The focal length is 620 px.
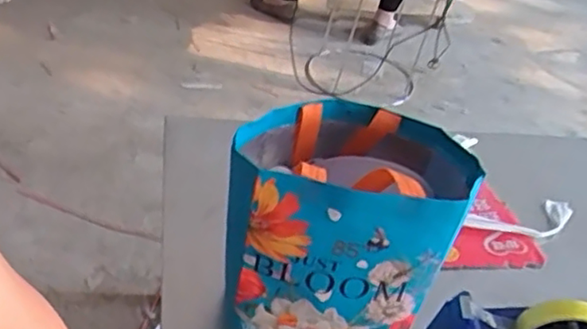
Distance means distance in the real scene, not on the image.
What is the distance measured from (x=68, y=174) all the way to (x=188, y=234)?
3.268ft

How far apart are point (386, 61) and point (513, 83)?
19.69 inches

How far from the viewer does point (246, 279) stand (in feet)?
2.248

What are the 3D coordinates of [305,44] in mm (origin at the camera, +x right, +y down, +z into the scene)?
(30, -463, 2457)

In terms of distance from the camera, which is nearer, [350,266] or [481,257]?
[350,266]

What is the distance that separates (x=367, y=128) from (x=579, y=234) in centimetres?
50.3

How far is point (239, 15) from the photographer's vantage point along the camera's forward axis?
2.565 metres

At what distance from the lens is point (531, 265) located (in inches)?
37.77

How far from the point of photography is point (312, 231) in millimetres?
629

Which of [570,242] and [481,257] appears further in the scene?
[570,242]

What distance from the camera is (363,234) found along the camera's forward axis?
0.629 m

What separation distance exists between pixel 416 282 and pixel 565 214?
0.482 m

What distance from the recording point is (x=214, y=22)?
7.973ft

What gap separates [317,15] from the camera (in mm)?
2605

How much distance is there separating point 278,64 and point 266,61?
0.164ft

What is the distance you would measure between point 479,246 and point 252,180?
0.473 metres

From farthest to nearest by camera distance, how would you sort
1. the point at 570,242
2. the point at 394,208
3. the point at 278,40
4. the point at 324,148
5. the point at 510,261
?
the point at 278,40
the point at 570,242
the point at 510,261
the point at 324,148
the point at 394,208

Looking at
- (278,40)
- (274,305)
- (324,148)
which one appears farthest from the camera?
(278,40)

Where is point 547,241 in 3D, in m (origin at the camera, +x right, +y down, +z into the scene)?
(0.365, 0.117, 1.011)

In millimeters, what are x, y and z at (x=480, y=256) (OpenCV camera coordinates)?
(261, 134, 963)

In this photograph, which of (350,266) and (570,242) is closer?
(350,266)

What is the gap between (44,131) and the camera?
183.9 cm

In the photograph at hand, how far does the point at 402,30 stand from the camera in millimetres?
2521
